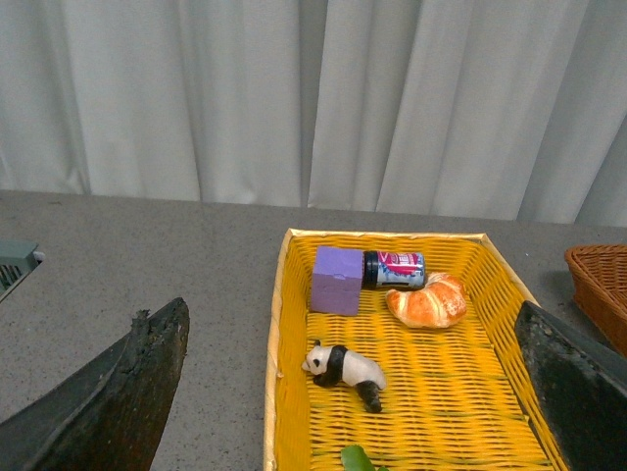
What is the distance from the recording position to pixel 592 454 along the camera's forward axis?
0.248 ft

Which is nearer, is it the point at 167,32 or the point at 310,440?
the point at 310,440

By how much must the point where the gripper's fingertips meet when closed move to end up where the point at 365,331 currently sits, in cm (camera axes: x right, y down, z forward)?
(5.3, 8.8, 36.4)

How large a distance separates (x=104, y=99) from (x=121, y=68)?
64 millimetres

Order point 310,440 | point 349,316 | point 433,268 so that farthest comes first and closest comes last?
point 433,268 > point 349,316 > point 310,440

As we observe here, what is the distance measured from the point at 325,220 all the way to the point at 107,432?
62.7 cm

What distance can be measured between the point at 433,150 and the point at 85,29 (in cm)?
56.4

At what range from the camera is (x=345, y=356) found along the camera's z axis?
37.8cm

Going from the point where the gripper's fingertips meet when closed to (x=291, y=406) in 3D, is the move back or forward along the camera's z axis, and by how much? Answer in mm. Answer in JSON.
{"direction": "forward", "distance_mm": 235}

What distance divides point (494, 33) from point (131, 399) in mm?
664

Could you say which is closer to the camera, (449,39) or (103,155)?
(449,39)

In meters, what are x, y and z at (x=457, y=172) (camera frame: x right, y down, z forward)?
(0.254, -0.122, 0.686)

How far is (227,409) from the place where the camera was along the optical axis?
37.8 centimetres

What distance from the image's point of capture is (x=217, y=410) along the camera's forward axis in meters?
0.376

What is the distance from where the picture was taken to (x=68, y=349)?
1.401 feet

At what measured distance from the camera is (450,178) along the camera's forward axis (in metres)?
0.693

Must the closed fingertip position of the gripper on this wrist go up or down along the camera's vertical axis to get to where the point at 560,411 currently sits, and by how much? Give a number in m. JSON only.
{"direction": "down", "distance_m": 0.018}

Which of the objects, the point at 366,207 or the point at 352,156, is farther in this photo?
the point at 366,207

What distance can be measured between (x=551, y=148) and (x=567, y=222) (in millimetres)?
154

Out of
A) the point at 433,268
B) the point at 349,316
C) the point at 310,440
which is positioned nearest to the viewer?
the point at 310,440

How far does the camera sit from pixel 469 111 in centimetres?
62.9

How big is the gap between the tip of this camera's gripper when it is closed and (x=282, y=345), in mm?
286

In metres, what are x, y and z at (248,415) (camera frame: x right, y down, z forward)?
(-0.062, 0.167, 0.374)

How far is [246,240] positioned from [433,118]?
13.93 inches

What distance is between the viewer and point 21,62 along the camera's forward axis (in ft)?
1.954

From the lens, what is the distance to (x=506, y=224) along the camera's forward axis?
2.358 feet

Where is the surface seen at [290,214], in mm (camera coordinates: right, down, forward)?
(-40, -48, 697)
